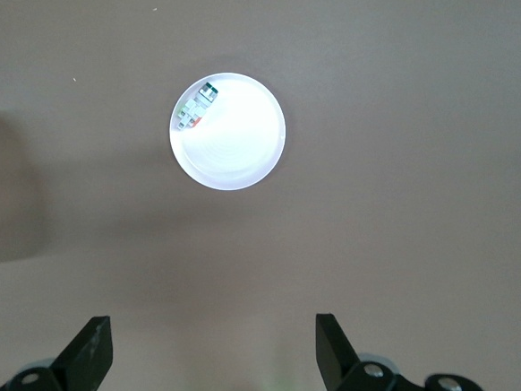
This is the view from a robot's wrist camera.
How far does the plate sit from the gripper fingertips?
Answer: 42.9 cm.
